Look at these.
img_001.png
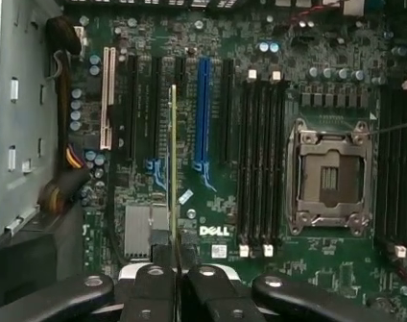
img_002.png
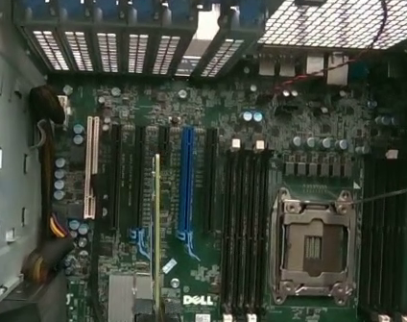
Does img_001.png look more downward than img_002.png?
yes
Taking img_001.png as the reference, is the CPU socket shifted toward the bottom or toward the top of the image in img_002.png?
toward the bottom
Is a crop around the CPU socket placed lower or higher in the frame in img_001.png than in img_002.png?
higher
